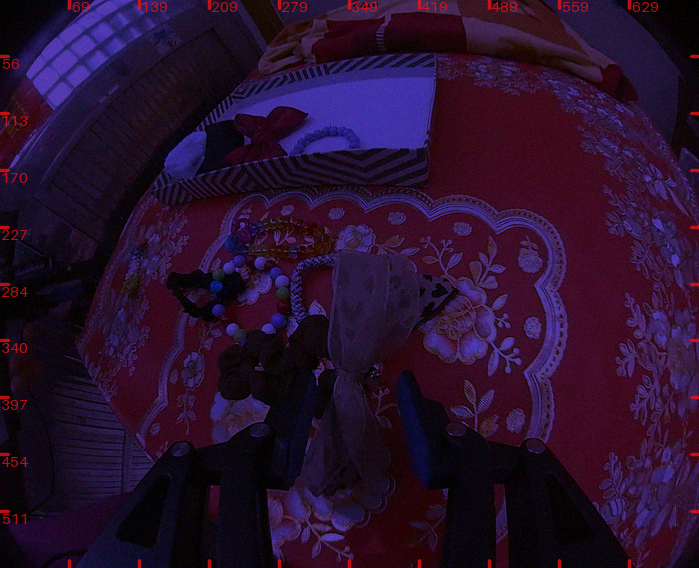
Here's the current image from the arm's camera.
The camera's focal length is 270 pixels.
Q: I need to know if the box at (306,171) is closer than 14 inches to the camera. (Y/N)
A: Y
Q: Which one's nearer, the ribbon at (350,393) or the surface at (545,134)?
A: ribbon at (350,393)
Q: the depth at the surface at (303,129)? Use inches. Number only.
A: 9.7
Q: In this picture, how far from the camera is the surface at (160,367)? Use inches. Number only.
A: 7.7
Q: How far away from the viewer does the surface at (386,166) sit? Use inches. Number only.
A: 6.4
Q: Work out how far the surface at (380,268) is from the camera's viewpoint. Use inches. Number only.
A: 4.4
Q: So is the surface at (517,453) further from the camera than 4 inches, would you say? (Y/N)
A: N
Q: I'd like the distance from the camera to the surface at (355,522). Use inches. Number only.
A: 4.6
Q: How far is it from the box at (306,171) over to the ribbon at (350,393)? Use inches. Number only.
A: 6.5
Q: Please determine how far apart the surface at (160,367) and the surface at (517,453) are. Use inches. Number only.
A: 10.2
